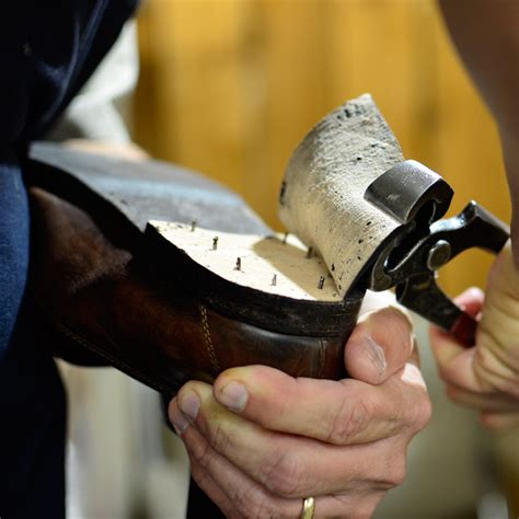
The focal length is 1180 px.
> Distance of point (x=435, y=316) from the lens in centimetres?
57.8 cm.
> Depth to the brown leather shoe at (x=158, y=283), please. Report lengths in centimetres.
51.8 cm.
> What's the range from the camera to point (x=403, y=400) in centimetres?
53.0 cm.
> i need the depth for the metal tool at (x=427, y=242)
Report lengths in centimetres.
50.5 cm.
